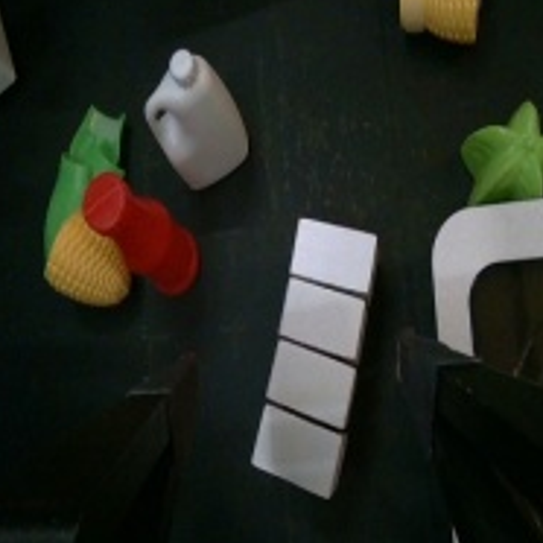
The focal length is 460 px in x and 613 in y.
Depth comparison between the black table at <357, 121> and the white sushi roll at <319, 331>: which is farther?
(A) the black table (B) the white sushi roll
A
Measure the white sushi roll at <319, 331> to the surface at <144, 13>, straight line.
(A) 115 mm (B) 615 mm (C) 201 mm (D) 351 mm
C
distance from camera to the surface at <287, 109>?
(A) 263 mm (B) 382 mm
A
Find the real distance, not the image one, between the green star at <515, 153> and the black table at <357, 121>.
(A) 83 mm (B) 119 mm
A
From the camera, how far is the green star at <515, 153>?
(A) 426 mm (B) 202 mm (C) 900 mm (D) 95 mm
B
